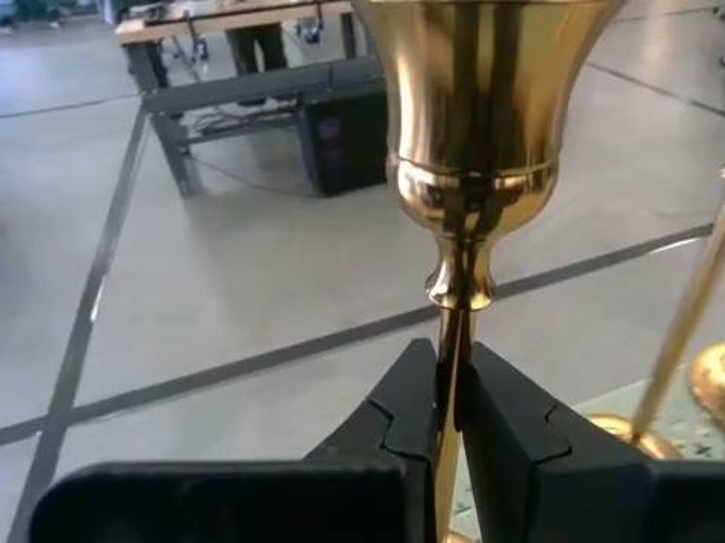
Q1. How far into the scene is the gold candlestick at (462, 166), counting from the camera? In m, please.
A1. 0.08 m.

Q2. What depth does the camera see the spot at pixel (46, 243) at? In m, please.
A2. Depth: 2.48 m.

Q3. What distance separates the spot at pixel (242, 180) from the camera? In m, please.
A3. It's roughly 2.76 m from the lens.

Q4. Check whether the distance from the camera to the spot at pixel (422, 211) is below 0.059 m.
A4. No

